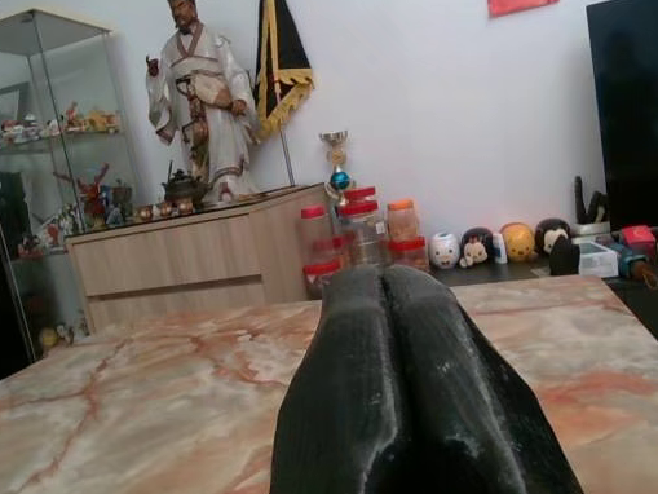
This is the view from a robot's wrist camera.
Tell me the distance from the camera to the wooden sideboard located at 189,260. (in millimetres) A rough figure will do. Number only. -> 1305
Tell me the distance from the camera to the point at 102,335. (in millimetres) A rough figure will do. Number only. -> 947
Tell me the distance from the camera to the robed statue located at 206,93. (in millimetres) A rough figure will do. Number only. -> 1518
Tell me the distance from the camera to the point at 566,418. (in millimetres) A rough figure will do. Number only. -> 415
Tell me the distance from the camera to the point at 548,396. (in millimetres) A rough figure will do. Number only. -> 453
